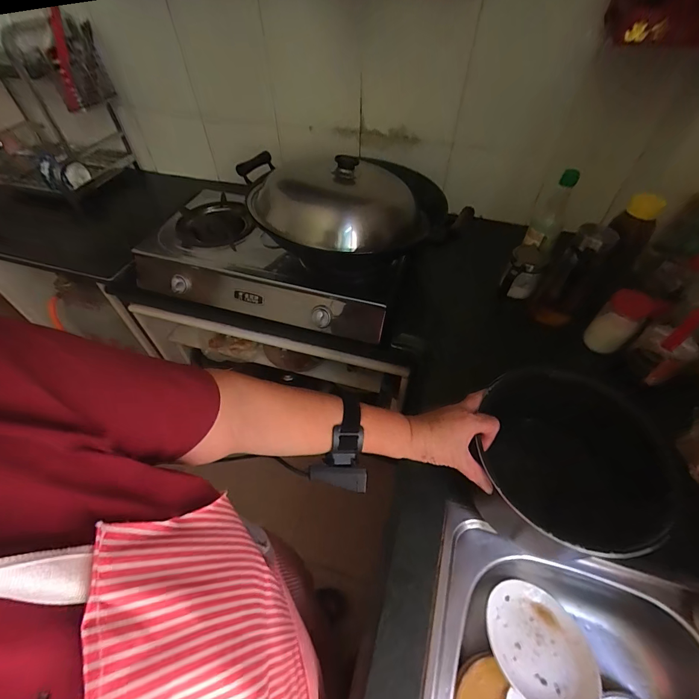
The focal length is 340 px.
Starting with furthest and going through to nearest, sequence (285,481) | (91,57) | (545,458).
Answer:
(285,481) > (91,57) > (545,458)

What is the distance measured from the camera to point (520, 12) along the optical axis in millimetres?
726

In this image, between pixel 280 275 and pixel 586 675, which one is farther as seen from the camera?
pixel 280 275

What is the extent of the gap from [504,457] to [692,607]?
0.899 ft

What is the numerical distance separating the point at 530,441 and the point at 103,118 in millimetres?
1680

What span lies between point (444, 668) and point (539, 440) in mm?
344

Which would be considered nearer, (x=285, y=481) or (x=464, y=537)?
(x=464, y=537)

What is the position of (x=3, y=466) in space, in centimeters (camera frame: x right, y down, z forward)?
(-15.4, 5.2, 15.3)

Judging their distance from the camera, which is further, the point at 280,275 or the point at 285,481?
the point at 285,481

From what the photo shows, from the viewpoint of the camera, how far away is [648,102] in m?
0.745

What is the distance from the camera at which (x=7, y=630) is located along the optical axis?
0.132 metres

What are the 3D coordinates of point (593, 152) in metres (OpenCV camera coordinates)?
(0.587, -0.474, 0.830)

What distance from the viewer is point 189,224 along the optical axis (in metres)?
0.995

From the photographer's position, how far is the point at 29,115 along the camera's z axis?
48.97 inches

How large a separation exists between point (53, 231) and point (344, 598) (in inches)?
61.69

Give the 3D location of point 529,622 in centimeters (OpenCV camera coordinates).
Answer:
(26.7, 40.5, 51.1)

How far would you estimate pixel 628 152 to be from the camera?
0.823 meters

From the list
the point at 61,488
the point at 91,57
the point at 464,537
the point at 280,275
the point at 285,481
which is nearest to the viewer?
the point at 61,488

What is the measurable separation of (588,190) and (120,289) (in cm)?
130.0

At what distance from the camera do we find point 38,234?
3.996 ft

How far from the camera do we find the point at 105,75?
1.070 metres

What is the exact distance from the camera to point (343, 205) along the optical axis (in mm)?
692
